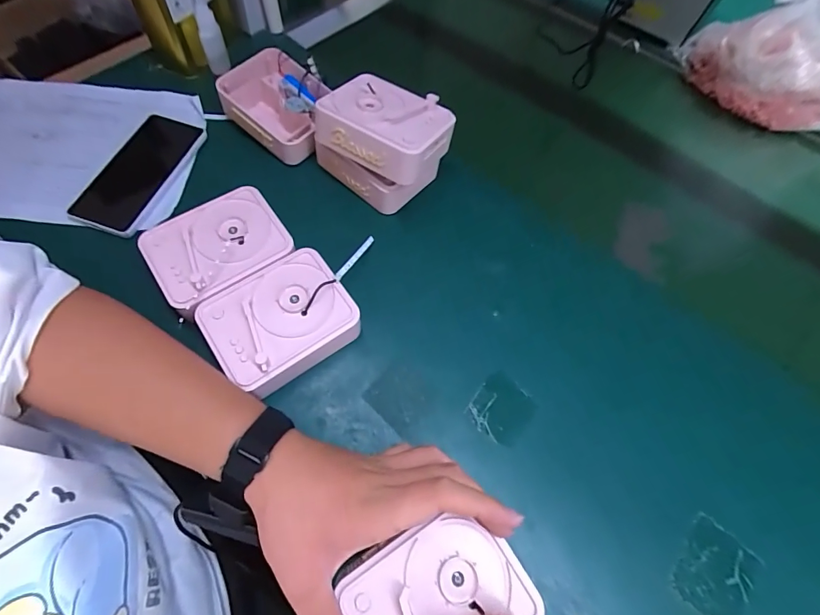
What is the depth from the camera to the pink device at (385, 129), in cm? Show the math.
Edge pixels: (328, 93), (434, 151)
Actual span parallel to the image plane ≈ 12.6 cm
Span in pixels = sqrt((434 - 328)^2 + (151 - 93)^2) = 121 px
Focal length ≈ 410 px
Depth = focal length * actual span / span in pixels = 410 * 12.6 / 121 = 42.7 cm
